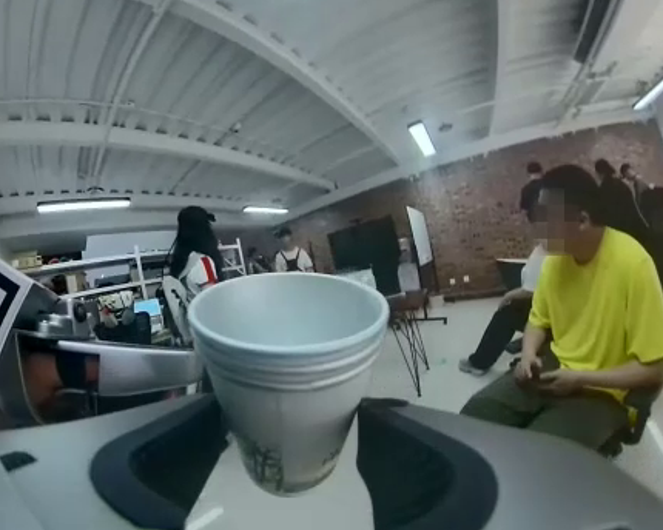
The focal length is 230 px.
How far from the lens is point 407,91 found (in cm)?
244.9

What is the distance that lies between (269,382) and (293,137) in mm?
3455

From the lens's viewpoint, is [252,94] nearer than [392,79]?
Yes

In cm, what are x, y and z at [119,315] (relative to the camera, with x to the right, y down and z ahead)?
(-175.6, 40.8, 142.0)

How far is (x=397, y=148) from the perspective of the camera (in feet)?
12.893

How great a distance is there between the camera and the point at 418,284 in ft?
13.821

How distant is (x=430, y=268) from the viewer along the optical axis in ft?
14.153

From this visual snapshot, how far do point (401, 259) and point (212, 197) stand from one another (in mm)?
3713

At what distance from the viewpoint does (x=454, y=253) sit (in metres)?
4.117

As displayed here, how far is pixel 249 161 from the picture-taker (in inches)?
118.64

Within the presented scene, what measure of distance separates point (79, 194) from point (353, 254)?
455.4 cm

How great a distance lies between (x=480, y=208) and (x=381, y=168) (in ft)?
6.689

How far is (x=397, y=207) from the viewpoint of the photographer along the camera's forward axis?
454.2 centimetres

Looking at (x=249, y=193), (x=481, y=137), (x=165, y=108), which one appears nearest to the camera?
(x=165, y=108)

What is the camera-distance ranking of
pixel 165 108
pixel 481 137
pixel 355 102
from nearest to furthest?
pixel 165 108, pixel 355 102, pixel 481 137

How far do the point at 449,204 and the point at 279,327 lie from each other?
4.640 meters

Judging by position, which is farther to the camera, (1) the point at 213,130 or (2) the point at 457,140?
(2) the point at 457,140

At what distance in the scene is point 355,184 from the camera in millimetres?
4924

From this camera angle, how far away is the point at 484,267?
386.4 cm

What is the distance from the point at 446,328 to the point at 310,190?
3.810 metres

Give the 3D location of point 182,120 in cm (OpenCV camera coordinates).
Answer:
(-147.3, -155.2, 190.5)

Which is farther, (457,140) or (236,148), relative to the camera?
(457,140)

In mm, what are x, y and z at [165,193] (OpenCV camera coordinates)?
(-2764, -1288, 3261)
